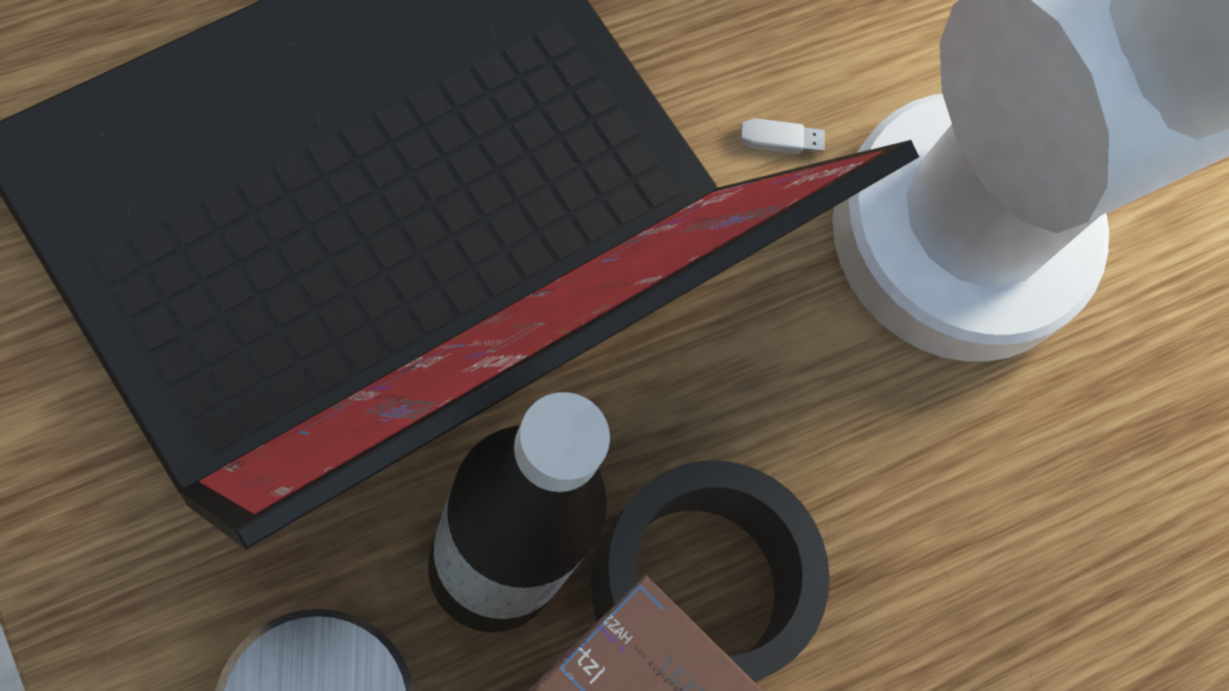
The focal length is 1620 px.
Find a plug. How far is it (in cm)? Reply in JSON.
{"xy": [782, 136], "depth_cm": 84.2}
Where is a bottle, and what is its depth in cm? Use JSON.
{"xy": [521, 514], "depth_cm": 58.1}
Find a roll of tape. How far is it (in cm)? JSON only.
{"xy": [758, 517], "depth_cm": 75.3}
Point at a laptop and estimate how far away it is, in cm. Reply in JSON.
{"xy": [370, 228], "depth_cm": 78.0}
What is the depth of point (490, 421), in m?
0.773
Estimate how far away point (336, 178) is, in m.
0.785
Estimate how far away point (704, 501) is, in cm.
75.9
